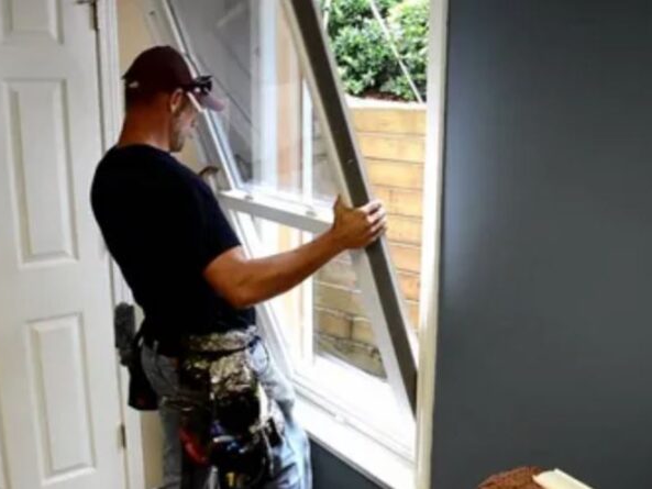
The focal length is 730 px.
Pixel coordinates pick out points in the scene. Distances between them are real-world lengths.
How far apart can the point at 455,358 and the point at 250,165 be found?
101 centimetres

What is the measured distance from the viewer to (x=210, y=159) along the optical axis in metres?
2.30

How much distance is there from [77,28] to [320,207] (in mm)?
1009

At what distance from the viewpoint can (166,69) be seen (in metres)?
1.75

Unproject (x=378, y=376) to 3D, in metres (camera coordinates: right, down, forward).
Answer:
(0.15, 0.37, 2.03)

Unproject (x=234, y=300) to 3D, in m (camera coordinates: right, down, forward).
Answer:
(-0.20, 0.12, 1.62)

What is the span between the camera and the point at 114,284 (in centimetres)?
251

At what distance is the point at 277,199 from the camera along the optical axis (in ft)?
6.86

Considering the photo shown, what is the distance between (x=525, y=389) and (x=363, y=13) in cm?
91

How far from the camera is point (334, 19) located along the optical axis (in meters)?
1.70

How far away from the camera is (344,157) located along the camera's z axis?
1.61 meters

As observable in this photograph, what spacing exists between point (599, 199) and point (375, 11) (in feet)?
2.54

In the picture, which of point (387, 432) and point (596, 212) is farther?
point (387, 432)

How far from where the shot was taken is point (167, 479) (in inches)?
89.7

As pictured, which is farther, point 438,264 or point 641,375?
point 438,264

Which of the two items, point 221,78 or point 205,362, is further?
point 221,78

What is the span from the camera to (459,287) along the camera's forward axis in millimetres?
1393

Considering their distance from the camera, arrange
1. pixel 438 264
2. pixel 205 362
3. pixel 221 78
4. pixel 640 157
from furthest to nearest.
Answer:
pixel 221 78 → pixel 205 362 → pixel 438 264 → pixel 640 157

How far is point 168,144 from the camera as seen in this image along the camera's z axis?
5.92 ft

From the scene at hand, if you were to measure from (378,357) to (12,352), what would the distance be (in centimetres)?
120

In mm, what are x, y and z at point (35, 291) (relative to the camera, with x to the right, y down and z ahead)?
(-921, 150, 2355)

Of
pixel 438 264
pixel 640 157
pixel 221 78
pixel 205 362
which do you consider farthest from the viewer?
pixel 221 78

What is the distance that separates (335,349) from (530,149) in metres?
1.16
